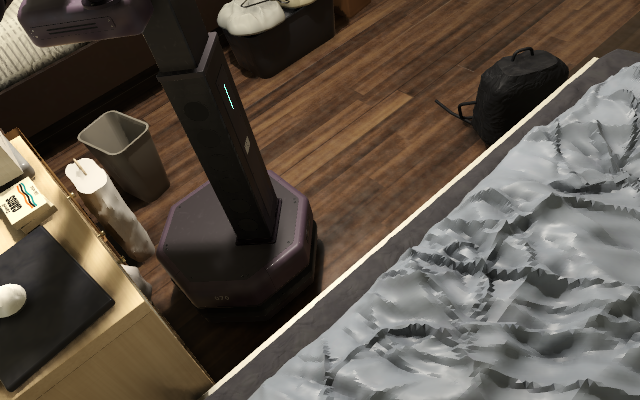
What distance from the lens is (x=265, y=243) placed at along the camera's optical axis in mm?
1704

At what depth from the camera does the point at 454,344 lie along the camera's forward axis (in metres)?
0.95

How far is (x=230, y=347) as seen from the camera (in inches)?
69.79

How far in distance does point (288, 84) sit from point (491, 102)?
43.66 inches

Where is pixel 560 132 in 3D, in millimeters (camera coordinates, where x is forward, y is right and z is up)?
(1286, 583, 164)

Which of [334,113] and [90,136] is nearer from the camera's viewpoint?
[90,136]

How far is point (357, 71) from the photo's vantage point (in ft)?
8.76

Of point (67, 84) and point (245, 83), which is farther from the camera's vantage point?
point (245, 83)

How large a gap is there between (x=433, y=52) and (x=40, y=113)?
6.220 feet

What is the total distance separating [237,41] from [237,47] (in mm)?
58

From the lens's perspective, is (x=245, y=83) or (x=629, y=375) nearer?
(x=629, y=375)

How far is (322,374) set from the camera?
969mm

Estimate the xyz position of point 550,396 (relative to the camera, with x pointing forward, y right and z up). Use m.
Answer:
(0.897, 0.390, -0.332)

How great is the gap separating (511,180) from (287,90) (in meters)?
1.67

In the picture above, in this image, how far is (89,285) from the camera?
103.4cm

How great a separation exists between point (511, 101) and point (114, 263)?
148.8cm

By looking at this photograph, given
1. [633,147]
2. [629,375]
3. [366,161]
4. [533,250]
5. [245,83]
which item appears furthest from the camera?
[245,83]

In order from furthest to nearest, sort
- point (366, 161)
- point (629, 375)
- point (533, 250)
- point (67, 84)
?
point (67, 84) → point (366, 161) → point (533, 250) → point (629, 375)

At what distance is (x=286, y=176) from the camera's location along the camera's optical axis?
2.26m

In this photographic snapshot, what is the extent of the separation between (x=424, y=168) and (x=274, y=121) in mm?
783

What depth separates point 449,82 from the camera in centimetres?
247.8

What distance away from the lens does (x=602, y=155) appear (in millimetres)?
1233

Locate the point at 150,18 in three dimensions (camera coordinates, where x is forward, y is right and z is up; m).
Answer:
(1.147, -0.366, 0.392)
